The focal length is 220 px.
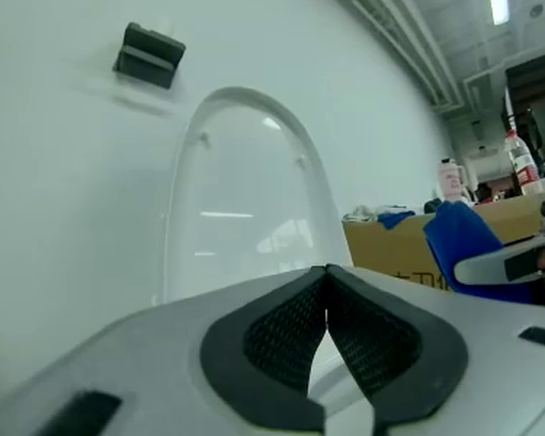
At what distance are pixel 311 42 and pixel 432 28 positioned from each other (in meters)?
2.146

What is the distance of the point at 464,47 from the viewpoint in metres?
1.604

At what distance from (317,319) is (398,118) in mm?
2027

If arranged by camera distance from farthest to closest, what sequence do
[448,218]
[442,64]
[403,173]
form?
[442,64] → [403,173] → [448,218]

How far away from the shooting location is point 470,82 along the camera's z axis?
6.799 ft

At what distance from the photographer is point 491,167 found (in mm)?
2903

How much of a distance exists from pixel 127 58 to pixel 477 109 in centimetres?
514.5

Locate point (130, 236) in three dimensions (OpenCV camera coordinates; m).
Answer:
(-0.327, 0.054, 0.493)

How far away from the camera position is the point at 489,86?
2060 mm

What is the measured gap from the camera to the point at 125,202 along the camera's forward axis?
49.2 cm

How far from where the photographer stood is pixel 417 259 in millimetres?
637

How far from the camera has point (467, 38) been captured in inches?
57.38

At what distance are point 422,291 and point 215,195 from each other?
1.290ft

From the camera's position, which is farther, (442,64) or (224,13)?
(442,64)

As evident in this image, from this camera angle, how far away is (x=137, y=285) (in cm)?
49.3

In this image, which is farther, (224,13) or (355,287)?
(224,13)

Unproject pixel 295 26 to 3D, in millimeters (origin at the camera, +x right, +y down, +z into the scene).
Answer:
(83, -1002, 879)

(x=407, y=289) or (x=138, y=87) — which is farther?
(x=138, y=87)

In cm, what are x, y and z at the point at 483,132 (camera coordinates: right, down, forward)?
(418.9, -147.2, 291.4)

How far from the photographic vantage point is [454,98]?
2.420 metres

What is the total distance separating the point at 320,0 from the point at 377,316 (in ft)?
6.109

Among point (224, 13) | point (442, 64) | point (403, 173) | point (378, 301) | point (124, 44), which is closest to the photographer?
point (378, 301)

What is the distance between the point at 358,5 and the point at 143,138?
2005 mm
